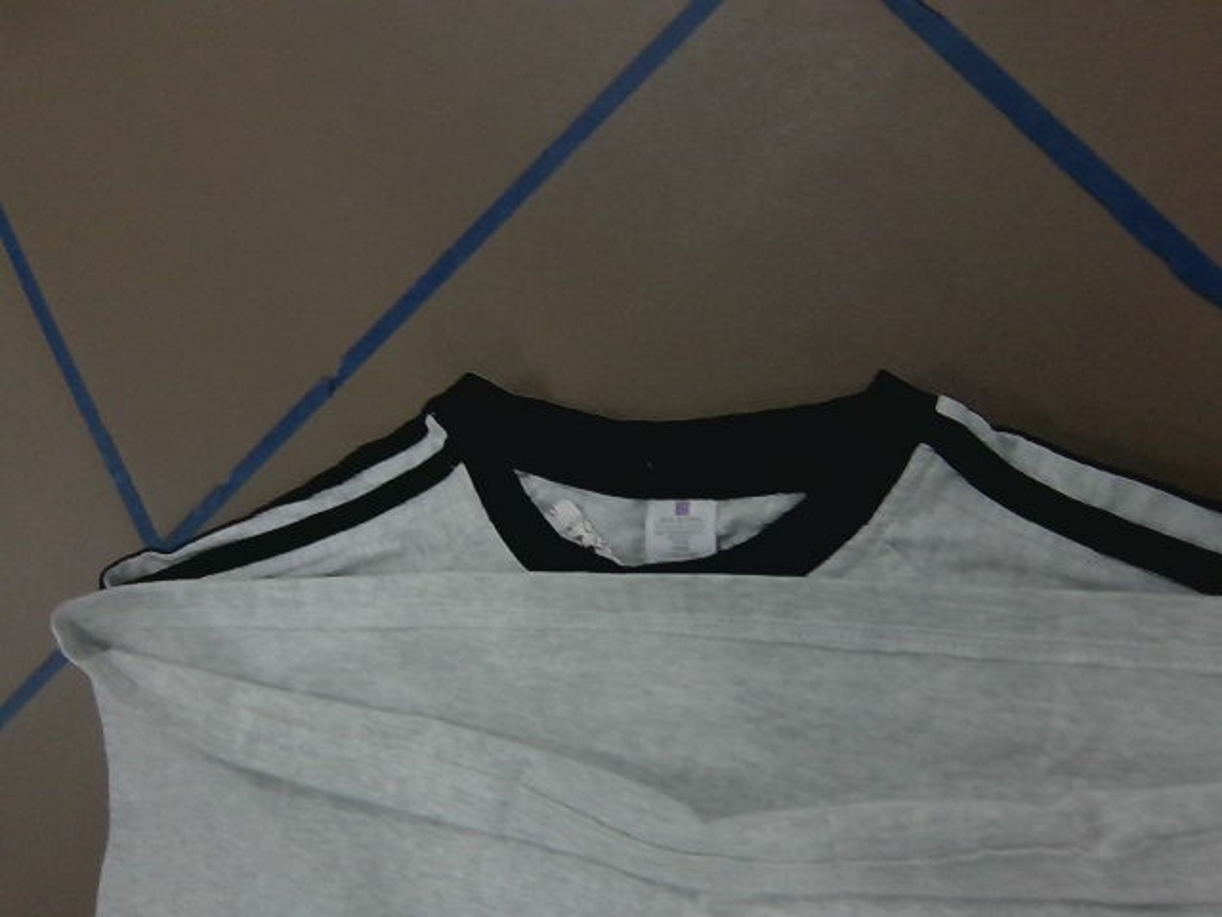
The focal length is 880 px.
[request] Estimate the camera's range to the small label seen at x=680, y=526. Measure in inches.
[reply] That's 12.3 inches.
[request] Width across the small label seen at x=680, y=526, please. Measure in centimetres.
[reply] 2.5 centimetres
